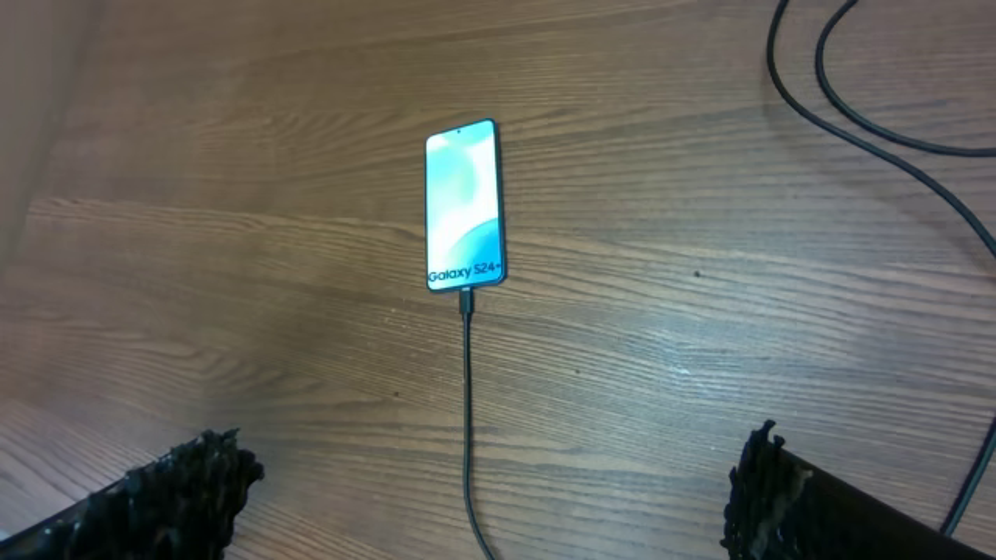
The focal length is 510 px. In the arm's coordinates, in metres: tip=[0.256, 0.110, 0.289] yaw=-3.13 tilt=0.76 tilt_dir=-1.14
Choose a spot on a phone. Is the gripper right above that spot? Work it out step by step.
Phone: pixel (464, 223)
Going straight down, the gripper lands at: (644, 423)
Gap right in the image ~ -0.145 m
Gap up in the image ~ 0.172 m
Image right, in the arm's axes = (cos(yaw), sin(yaw)) = (cos(-3.13), sin(-3.13)) = (-1.000, -0.012)
Image up, in the arm's axes = (-sin(yaw), cos(yaw)) = (0.012, -1.000)
Move = gap right * image right + gap up * image up = -0.145 * (-1.000, -0.012) + 0.172 * (0.012, -1.000) = (0.147, -0.170) m
Goal = tip + move = (0.256, 0.110) + (0.147, -0.170) = (0.403, -0.060) m
Length of the move = sqrt(0.147**2 + (-0.170)**2) = 0.225 m
Lined up (within 0.02 m)? 0.225 >= 0.02, so no
